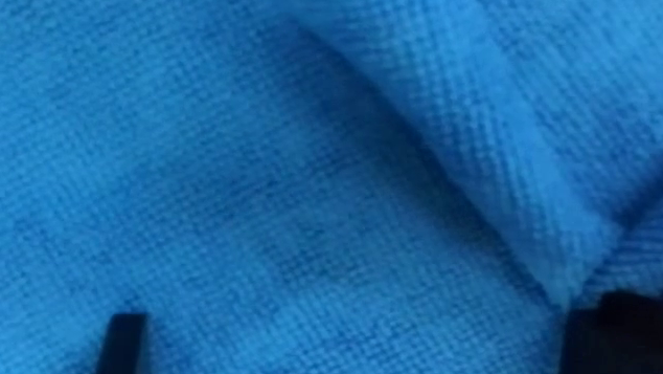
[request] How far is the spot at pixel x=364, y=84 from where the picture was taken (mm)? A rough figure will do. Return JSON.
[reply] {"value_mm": 152}
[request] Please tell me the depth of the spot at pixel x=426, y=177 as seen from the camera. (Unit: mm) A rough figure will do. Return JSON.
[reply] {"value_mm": 157}
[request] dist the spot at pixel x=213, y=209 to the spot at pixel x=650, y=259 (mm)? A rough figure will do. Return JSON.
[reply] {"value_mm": 86}
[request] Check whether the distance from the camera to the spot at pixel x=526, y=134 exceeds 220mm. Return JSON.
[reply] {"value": false}
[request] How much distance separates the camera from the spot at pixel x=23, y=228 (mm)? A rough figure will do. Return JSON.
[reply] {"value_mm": 145}
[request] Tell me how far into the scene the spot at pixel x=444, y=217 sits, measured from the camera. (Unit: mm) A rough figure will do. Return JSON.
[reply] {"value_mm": 159}
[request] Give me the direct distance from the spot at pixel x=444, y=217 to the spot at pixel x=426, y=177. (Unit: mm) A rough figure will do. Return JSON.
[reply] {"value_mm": 9}
